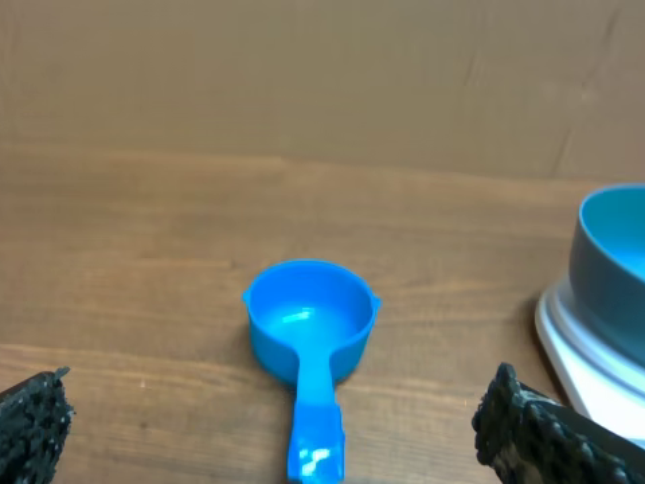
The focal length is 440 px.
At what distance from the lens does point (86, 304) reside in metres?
0.338

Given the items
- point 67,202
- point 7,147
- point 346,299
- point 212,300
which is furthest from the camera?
point 7,147

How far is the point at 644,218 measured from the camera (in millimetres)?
358

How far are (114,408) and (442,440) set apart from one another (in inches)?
8.06

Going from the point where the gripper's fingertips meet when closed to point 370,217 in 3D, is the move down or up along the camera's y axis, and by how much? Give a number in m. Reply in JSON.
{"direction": "up", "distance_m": 0.061}

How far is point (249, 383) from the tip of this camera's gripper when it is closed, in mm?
209

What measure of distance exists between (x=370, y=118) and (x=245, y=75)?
17.3cm

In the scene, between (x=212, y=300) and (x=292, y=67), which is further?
(x=292, y=67)

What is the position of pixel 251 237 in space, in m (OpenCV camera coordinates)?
(-0.072, -0.005, 0.439)

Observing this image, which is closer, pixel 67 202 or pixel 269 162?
pixel 67 202

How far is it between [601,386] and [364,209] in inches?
11.09

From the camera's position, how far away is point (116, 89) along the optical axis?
1.870 ft

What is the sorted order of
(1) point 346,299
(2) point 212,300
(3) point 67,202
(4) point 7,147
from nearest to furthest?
(1) point 346,299 < (2) point 212,300 < (3) point 67,202 < (4) point 7,147

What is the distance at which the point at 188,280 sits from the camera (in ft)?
1.226

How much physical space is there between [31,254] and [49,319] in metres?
0.101

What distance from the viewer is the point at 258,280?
305 mm

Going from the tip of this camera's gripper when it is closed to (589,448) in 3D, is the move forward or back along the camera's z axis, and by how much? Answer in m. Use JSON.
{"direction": "back", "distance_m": 0.025}

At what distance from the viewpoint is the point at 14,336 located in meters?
0.303

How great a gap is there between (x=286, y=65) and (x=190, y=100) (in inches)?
5.50

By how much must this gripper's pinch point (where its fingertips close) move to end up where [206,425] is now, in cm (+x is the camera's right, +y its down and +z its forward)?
(-6.2, 7.9, 16.7)

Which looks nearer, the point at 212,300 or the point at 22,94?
the point at 212,300

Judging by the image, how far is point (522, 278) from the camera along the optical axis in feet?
1.369

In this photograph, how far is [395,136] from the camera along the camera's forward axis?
600 millimetres

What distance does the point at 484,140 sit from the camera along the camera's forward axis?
1.977ft

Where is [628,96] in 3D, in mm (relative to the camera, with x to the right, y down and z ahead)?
(374, -179, 570)

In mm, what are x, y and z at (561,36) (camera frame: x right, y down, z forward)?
(277, -239, 534)

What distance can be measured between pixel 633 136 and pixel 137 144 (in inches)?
26.30
